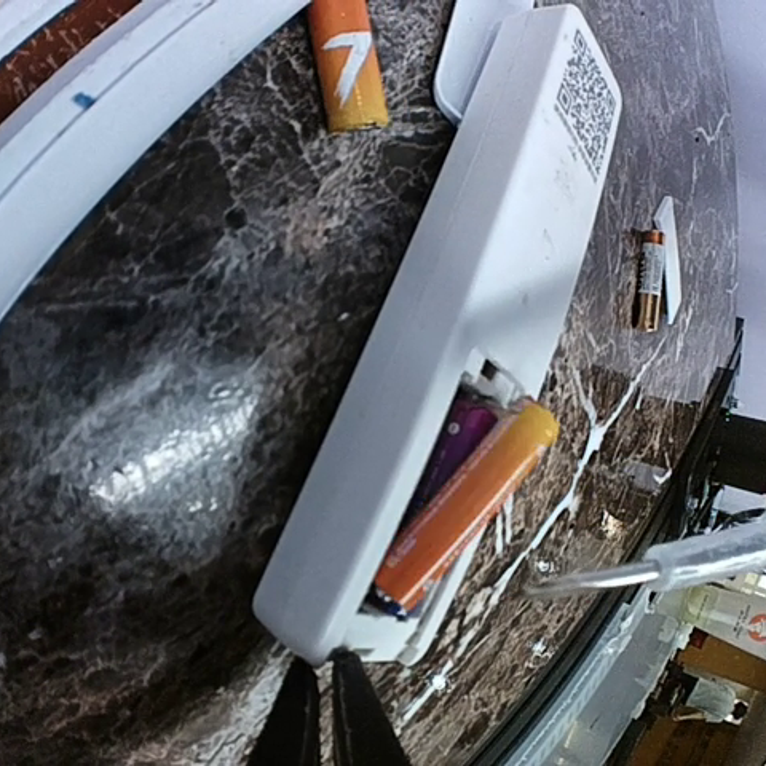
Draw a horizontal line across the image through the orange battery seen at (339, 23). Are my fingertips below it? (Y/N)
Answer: Y
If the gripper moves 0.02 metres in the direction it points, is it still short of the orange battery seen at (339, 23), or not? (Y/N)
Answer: Y
